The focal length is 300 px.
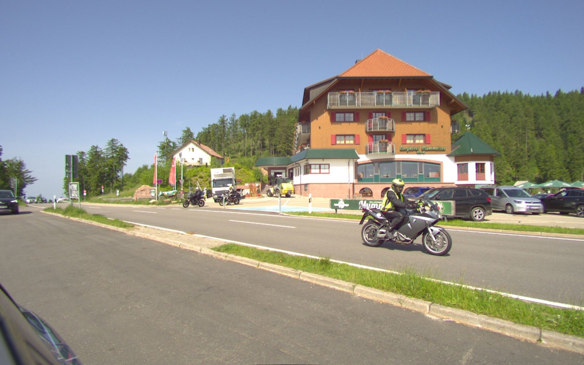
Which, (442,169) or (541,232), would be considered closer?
(541,232)

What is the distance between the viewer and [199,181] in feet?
226

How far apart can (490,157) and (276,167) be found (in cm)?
2872

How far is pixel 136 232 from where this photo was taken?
986cm

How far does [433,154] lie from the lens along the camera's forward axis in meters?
39.4

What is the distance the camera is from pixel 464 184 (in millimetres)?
39201

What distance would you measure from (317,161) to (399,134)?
1149 cm

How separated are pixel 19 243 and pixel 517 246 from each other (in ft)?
43.3

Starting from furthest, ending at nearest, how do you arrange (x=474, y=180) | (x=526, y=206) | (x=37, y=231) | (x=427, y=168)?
(x=427, y=168) > (x=474, y=180) > (x=526, y=206) > (x=37, y=231)

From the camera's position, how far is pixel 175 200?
122 ft

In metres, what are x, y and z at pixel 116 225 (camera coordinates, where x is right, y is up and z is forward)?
(-6.56, -1.65, 11.68)

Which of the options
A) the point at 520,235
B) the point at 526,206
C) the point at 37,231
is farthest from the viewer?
the point at 526,206

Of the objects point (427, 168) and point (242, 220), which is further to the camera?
point (427, 168)

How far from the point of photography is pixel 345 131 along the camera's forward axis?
3956cm

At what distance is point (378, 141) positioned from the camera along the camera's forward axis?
3785 cm

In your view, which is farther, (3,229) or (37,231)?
(3,229)

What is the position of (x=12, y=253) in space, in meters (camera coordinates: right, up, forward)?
(-6.47, -1.65, 7.12)

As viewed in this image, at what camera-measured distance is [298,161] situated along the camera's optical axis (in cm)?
3986

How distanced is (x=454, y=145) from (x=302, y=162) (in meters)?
20.4

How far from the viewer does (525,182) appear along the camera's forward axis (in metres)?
50.1

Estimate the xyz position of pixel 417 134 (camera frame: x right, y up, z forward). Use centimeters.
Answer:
(1689, 597, 3945)

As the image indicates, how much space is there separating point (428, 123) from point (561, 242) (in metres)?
34.7

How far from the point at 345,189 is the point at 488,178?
17.8 m
